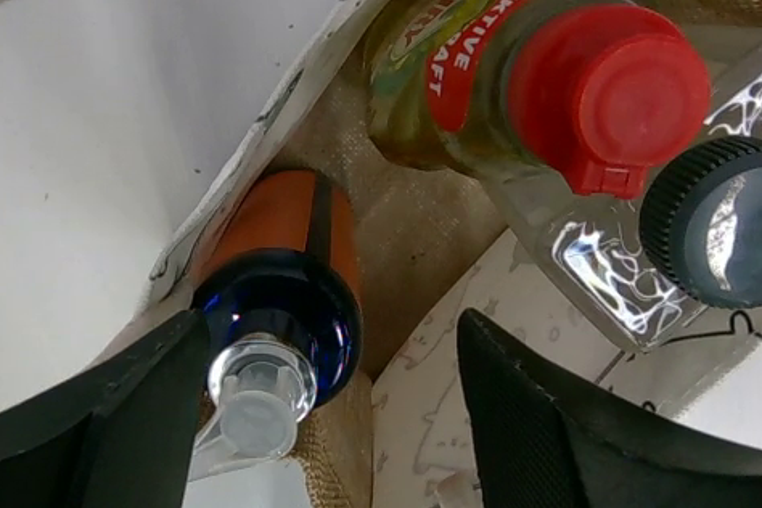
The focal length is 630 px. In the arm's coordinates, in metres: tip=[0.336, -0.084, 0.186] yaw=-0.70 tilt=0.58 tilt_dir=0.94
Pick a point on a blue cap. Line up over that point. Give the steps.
Blue cap: at (275, 317)
Going straight down, the gripper lands at: (337, 259)
Gap right in the picture ≈ -0.016 m
Gap up in the picture ≈ -0.009 m
Picture right, in the arm's axes = (cos(yaw), sin(yaw)) = (cos(-0.70), sin(-0.70)) = (0.765, -0.644)
Picture up, in the arm's axes = (-sin(yaw), cos(yaw)) = (0.644, 0.765)
Move = gap right × picture right + gap up × picture up = -0.016 × (0.765, -0.644) + (-0.009) × (0.644, 0.765) = (-0.018, 0.003) m
Goal = tip + move = (0.336, -0.084) + (-0.018, 0.003) = (0.318, -0.081) m
Length of the move = √((-0.018)² + 0.003²) = 0.018 m
Lined up before moving (within 0.02 m)? 0.018 < 0.02, so yes
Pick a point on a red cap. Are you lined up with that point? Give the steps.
Red cap: at (605, 90)
Going straight down, the gripper lands at: (337, 259)
Gap right in the picture ≈ 0.045 m
Gap up in the picture ≈ 0.056 m
Picture right, in the arm's axes = (cos(yaw), sin(yaw)) = (cos(-0.70), sin(-0.70)) = (0.765, -0.644)
Picture up, in the arm's axes = (-sin(yaw), cos(yaw)) = (0.644, 0.765)
Move = gap right × picture right + gap up × picture up = 0.045 × (0.765, -0.644) + 0.056 × (0.644, 0.765) = (0.070, 0.014) m
Goal = tip + move = (0.336, -0.084) + (0.070, 0.014) = (0.406, -0.070) m
Length of the move = √(0.070² + 0.014²) = 0.071 m
Lined up (within 0.02 m)? 0.071 ≥ 0.02, so no
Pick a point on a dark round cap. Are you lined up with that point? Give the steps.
Dark round cap: at (738, 221)
Going straight down, the gripper lands at: (337, 259)
Gap right in the picture ≈ 0.084 m
Gap up in the picture ≈ 0.029 m
Picture right, in the arm's axes = (cos(yaw), sin(yaw)) = (cos(-0.70), sin(-0.70)) = (0.765, -0.644)
Picture up, in the arm's axes = (-sin(yaw), cos(yaw)) = (0.644, 0.765)
Move = gap right × picture right + gap up × picture up = 0.084 × (0.765, -0.644) + 0.029 × (0.644, 0.765) = (0.083, -0.032) m
Goal = tip + move = (0.336, -0.084) + (0.083, -0.032) = (0.419, -0.116) m
Length of the move = √(0.083² + (-0.032)²) = 0.089 m
Lined up (within 0.02 m)? 0.089 ≥ 0.02, so no
